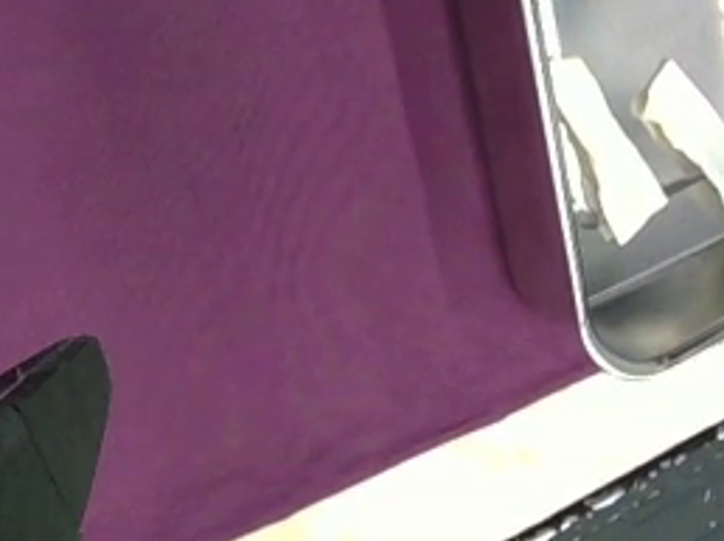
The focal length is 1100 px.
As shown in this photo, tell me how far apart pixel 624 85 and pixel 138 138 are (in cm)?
16.0

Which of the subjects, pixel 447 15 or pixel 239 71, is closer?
pixel 239 71

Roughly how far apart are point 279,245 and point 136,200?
0.043m

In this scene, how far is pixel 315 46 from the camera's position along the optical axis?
300mm

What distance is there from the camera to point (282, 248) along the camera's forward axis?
1.017 ft

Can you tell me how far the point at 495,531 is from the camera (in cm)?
37.6

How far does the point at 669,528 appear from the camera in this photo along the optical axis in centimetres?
41.6

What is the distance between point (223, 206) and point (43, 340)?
5.8 cm

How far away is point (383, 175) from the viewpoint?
0.319 m

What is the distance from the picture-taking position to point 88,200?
0.282m

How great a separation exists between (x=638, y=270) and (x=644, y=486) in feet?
0.285

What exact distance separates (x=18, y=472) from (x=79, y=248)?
16.9 cm

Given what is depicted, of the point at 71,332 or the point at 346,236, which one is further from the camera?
the point at 346,236

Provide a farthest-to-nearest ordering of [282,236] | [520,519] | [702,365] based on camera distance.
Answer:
[702,365] → [520,519] → [282,236]

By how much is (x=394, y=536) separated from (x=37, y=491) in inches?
9.51

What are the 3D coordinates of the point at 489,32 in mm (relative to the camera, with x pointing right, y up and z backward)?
(36, 67, -303)

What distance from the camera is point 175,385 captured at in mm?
305

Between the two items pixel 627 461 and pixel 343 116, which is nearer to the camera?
pixel 343 116

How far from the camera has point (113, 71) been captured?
0.908 ft

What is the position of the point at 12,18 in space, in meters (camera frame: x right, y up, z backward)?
(-0.083, 0.060, -0.263)

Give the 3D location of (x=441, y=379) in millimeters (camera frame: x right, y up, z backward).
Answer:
(25, -34, -346)

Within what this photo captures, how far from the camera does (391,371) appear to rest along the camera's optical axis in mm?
336

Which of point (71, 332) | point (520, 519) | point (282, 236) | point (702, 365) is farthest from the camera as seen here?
point (702, 365)
